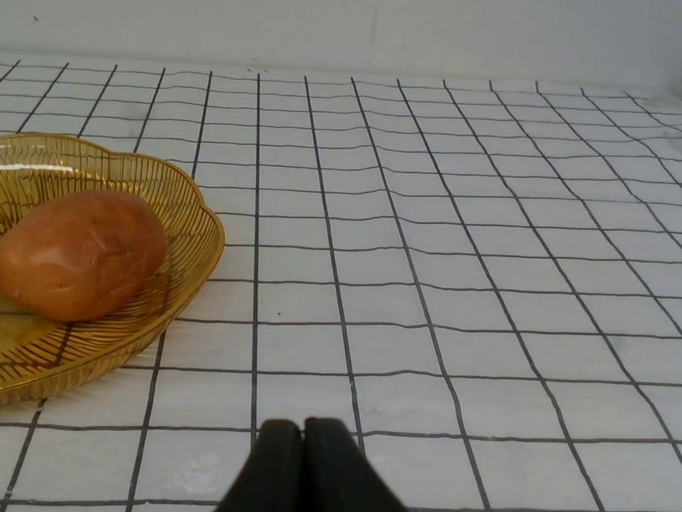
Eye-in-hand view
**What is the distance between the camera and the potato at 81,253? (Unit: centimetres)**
around 33.2 cm

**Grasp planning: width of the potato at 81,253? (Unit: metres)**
around 0.080 m

